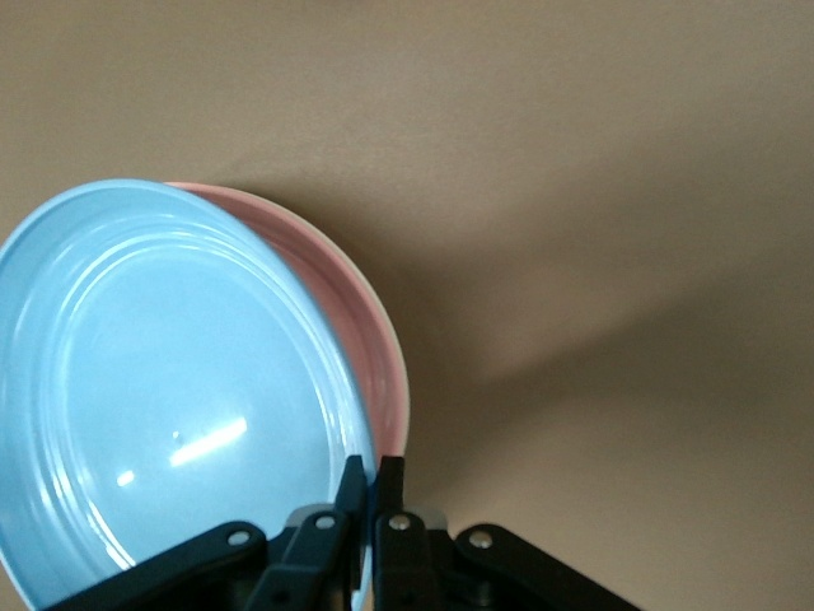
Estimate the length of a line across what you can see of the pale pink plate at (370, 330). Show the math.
True span ≈ 12.7 cm
Edges: (238, 191), (408, 420)
Apparent span = √((408 - 238)² + (420 - 191)²) = 285 px
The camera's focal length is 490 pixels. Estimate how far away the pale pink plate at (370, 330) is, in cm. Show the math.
Depth = focal length × true span / apparent span = 490 × 12.7 / 285 = 21.8 cm
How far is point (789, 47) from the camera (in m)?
0.192
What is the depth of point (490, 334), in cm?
23.5
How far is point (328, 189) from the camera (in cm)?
23.4
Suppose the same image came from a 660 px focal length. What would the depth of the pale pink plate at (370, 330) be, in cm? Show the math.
Depth = focal length × true span / apparent span = 660 × 12.7 / 285 = 29.4 cm
